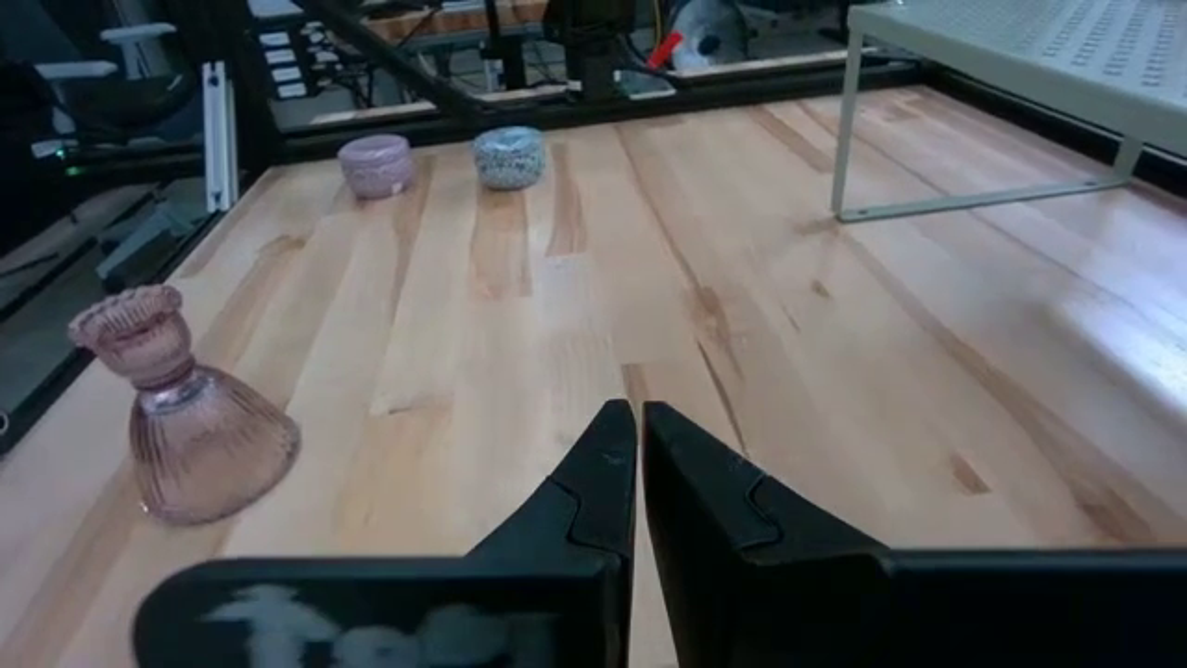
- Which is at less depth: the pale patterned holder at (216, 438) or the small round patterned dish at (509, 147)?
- The pale patterned holder
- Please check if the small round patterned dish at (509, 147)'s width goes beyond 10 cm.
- No
